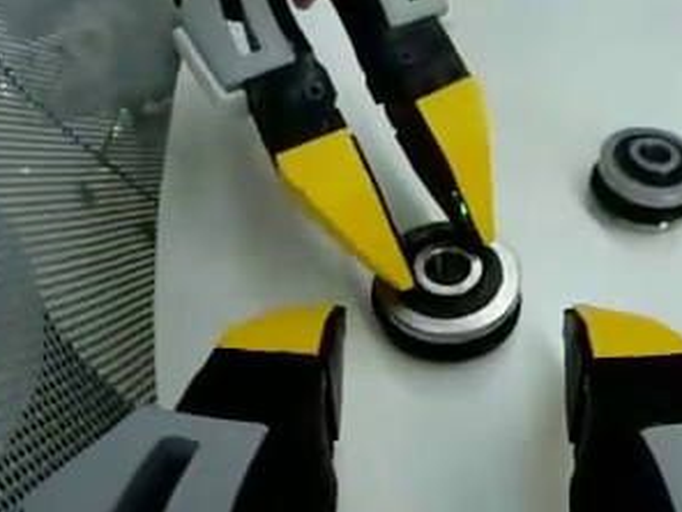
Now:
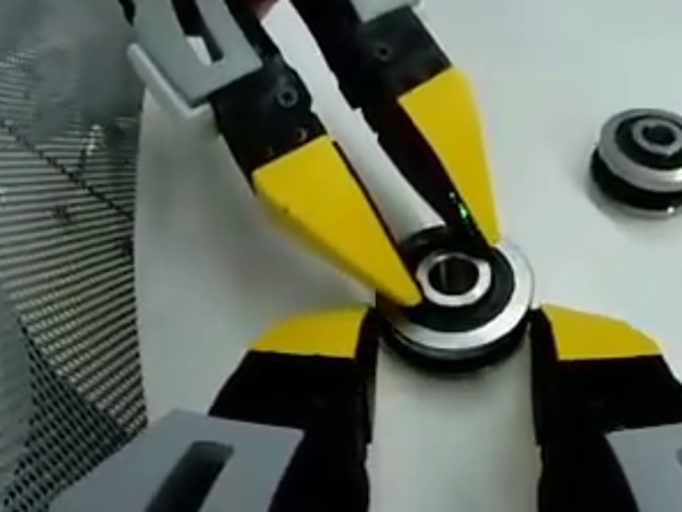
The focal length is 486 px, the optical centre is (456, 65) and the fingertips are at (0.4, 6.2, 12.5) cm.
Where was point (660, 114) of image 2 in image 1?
[659, 133]
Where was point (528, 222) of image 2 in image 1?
[525, 225]
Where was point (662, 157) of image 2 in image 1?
[657, 175]
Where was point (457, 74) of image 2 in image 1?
[473, 84]
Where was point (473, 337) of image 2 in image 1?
[461, 324]
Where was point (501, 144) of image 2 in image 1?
[505, 151]
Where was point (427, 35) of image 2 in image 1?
[449, 45]
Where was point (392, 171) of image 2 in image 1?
[406, 167]
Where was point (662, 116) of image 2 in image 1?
[661, 136]
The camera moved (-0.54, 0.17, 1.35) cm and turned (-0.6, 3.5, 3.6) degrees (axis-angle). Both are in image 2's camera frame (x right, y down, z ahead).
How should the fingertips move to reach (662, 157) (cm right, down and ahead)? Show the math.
In image 1: (657, 175)
Lens distortion: large, but it mostly cancels out here
Without the rotation = (657, 175) rotated by (0.6, -3.5, -3.6) degrees = (629, 156)
Parallax in x = 629 - 662 = -33 px
Pixels from centre = 629 - 456 = 173 px
Depth = (focal length · move right - pixels from centre · move ahead) / parallax = (486 · (-0.54) - 173 · 1.35) / (-33) = (-262.44 - 233.55) / (-33) = -495.99 / (-33) = 15.0 cm
Right of the camera ≈ 6.9 cm
Down from the camera ≈ 3.1 cm
From the fingertips = (right, down, depth) - fingertips = (6.9, 3.1, 15.0) - (0.4, 6.2, 12.5) = (6.5, -3.1, 2.5) cm
If I closed now, would that point be between the fingertips? no
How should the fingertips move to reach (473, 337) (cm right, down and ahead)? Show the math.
In image 1: (461, 324)
Lens distortion: large, but it mostly cancels out here
Without the rotation = (461, 324) rotated by (0.6, -3.5, -3.6) degrees = (447, 318)
Parallax in x = 447 - 473 = -26 px
Pixels from centre = 447 - 456 = -9 px
Depth = (focal length · move right - pixels from centre · move ahead) / parallax = (486 · (-0.54) - (-9) · 1.35) / (-26) = (-262.44 - (-12.15)) / (-26) = -250.29 / (-26) = 9.6 cm
Right of the camera ≈ 0.4 cm
Down from the camera ≈ 6.0 cm
From the fingertips = (right, down, depth) - fingertips = (0.4, 6.0, 9.6) - (0.4, 6.2, 12.5) = (0.0, -0.2, -2.9) cm
If I closed now, would that point be between the fingertips? maybe
